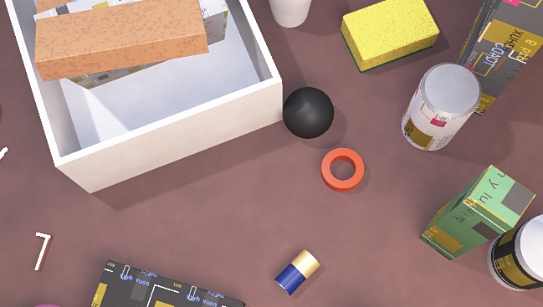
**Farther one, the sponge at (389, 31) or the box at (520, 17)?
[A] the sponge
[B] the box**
[A] the sponge

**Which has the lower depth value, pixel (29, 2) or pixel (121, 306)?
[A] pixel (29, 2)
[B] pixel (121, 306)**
[B] pixel (121, 306)

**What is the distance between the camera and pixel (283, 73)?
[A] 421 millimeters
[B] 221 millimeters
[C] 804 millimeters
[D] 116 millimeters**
[C] 804 millimeters

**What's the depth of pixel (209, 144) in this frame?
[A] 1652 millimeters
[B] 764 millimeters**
[B] 764 millimeters

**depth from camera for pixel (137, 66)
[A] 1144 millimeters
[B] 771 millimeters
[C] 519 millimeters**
[B] 771 millimeters

